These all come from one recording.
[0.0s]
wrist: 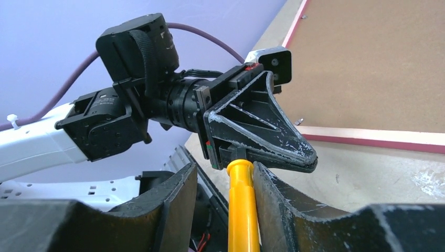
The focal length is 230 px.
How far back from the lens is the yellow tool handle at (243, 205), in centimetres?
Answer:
12.1
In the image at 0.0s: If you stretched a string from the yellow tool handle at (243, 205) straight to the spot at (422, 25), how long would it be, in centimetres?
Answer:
37.2
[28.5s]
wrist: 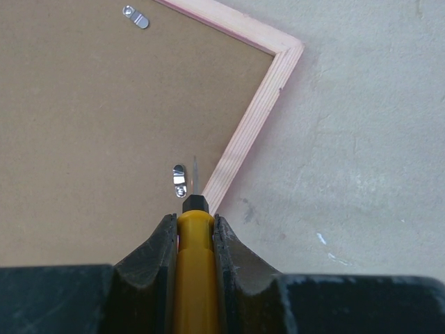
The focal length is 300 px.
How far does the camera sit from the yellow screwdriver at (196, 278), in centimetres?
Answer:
9.9
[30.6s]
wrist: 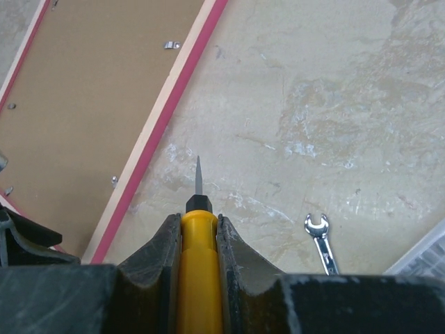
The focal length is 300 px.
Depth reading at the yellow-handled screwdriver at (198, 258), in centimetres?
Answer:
10.6
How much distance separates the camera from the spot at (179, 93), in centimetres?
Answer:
35.3
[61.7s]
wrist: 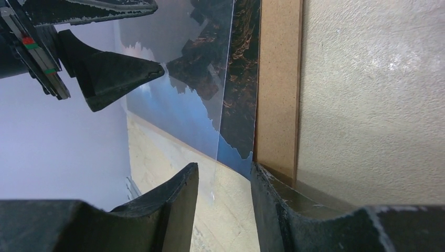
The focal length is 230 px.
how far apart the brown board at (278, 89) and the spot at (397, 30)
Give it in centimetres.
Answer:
5.7
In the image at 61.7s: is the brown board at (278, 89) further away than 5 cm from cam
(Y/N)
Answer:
Y
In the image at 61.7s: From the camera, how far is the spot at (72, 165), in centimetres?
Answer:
41.5
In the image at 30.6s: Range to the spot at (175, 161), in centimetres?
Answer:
34.2
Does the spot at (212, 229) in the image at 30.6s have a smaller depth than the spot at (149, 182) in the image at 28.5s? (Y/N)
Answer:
Y
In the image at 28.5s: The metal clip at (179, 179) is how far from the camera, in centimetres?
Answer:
21.8
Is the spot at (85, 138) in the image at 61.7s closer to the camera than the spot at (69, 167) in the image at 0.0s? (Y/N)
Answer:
Y
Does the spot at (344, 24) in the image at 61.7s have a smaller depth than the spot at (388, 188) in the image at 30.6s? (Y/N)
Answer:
Y
